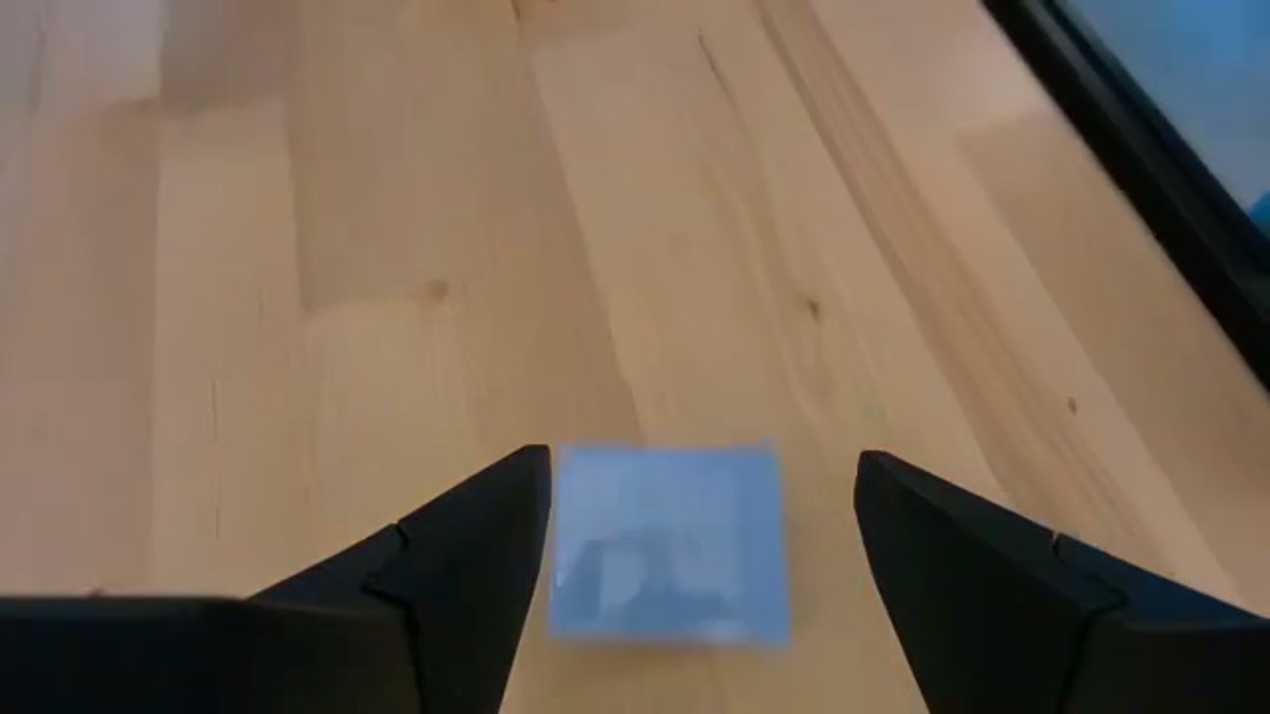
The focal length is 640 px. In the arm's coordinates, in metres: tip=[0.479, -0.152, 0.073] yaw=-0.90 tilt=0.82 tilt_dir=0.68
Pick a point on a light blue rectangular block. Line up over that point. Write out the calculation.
Light blue rectangular block: pixel (667, 572)
Spot straight below the gripper: (687, 533)
Error right in the picture ~ -0.005 m
Error up in the picture ~ -0.009 m
Picture right, in the arm's axes = (cos(yaw), sin(yaw)) = (cos(-0.90), sin(-0.90)) = (0.622, -0.783)
Picture up, in the arm's axes = (-sin(yaw), cos(yaw)) = (0.783, 0.622)
Move = error right * picture right + error up * picture up = -0.005 * (0.622, -0.783) + (-0.009) * (0.783, 0.622) = (-0.010, -0.002) m
Goal = tip + move = (0.479, -0.152) + (-0.010, -0.002) = (0.469, -0.154) m
Length of the move = sqrt((-0.010)**2 + (-0.002)**2) = 0.010 m
Lined up to begin with (within 0.02 m)? 0.010 < 0.02, so yes
